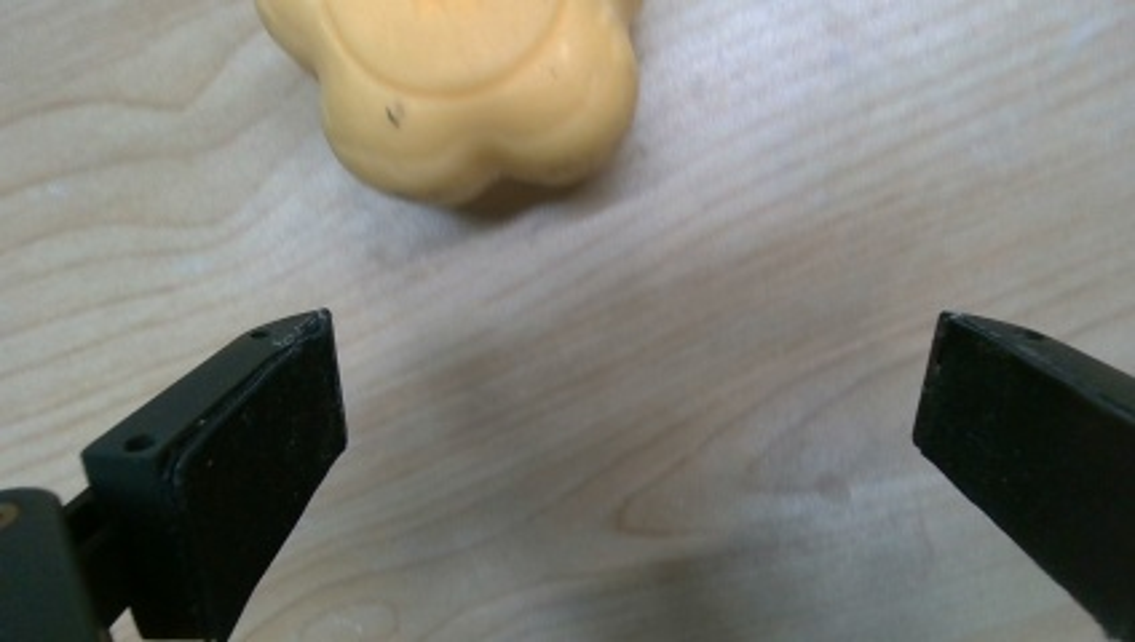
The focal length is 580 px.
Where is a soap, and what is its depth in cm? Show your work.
Location: (477, 86)
Opposite edges: (322, 101), (635, 101)
Size in the image = 635 - 322 = 313 px
Actual size: about 5.1 cm
Distance = focal length * actual size / size in the image = 580 * 5.1 / 313 = 9.5 cm
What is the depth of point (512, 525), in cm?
12.7
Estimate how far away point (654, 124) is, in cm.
11.5
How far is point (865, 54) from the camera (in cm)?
11.0
